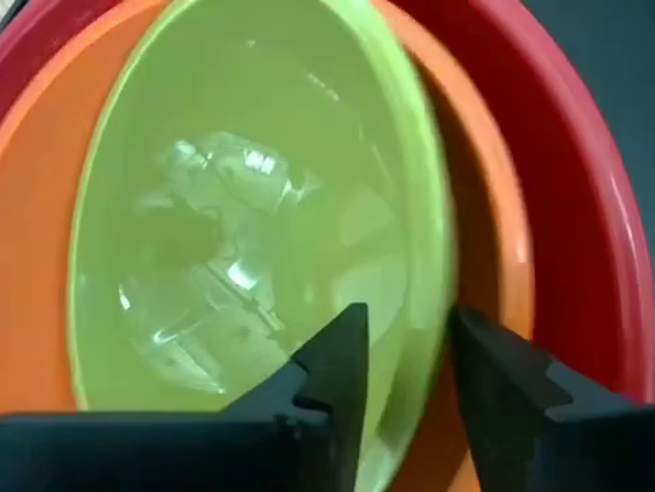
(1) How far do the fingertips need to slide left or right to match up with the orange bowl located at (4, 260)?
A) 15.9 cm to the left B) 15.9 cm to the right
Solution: A
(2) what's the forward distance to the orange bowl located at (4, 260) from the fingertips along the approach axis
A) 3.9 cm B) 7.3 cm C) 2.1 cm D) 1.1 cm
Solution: B
